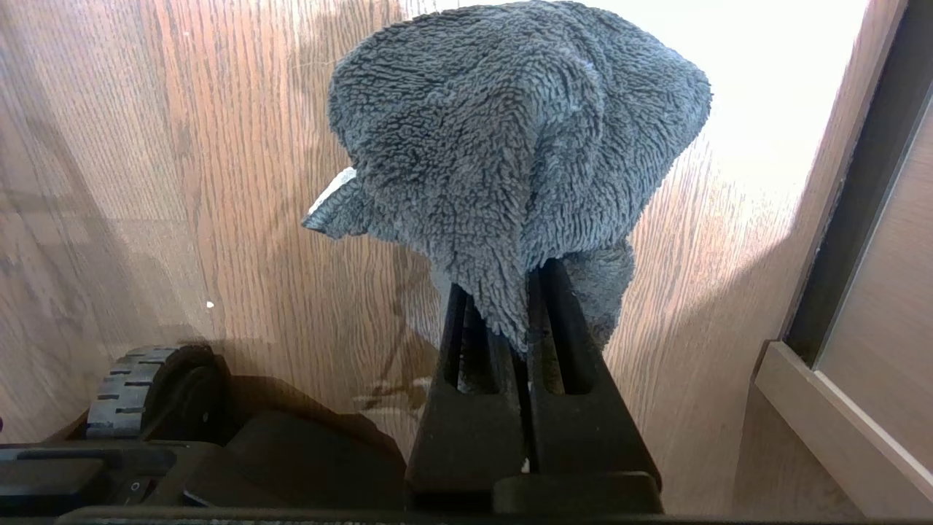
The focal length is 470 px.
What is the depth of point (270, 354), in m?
0.56
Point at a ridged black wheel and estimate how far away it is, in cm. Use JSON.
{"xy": [134, 389], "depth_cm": 44.4}
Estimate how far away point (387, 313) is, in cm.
53.2
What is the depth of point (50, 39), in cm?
41.2
